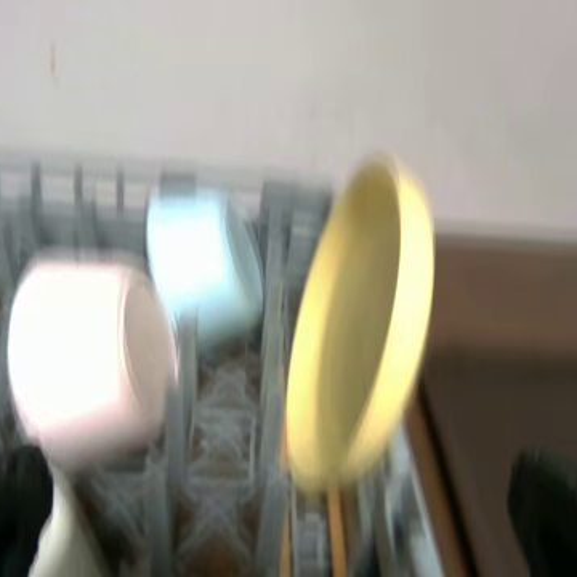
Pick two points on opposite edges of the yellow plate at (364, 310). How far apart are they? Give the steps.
Real size ~ 16.3 cm
Edge pixels: (328, 486), (397, 163)
Size in the image = sqrt((397 - 328)**2 + (486 - 163)**2) = 330 px
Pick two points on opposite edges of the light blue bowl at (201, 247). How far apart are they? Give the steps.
Real size ~ 10.4 cm
Edge pixels: (193, 196), (217, 343)
Size in the image = sqrt((217 - 193)**2 + (343 - 196)**2) = 149 px
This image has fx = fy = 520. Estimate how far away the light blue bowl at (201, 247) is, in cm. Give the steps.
Distance = focal length * real size / size in the image = 520 * 10.4 / 149 = 36.3 cm
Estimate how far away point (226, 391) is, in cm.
36.9
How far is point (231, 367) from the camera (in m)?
0.40
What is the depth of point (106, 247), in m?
0.51
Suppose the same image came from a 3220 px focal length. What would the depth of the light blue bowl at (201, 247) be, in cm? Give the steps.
Distance = focal length * real size / size in the image = 3220 * 10.4 / 149 = 224.8 cm
